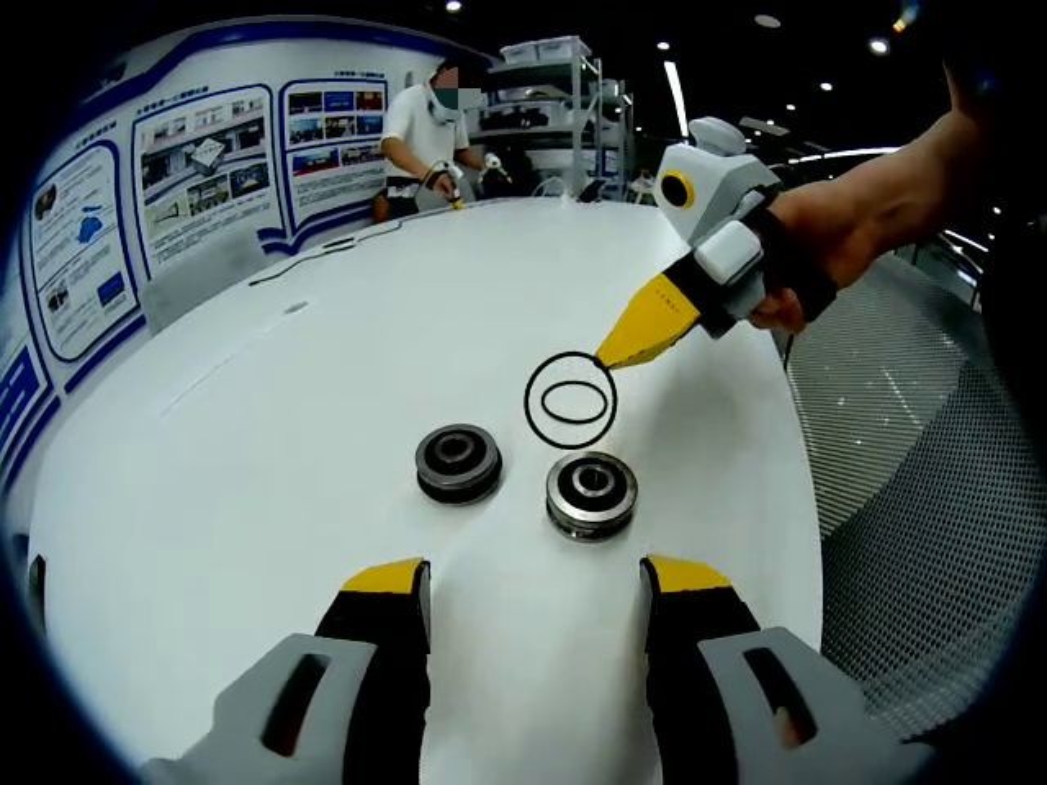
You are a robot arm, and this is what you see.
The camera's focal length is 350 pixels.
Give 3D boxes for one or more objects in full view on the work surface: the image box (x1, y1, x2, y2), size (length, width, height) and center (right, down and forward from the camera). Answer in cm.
metal pulley wheel: [546, 451, 638, 541]; [3.8, 3.7, 2.1]; [3.1, 4.9, 14.9] cm
metal pulley wheel: [416, 424, 502, 505]; [4.0, 3.6, 2.1]; [-3.1, 3.8, 16.7] cm

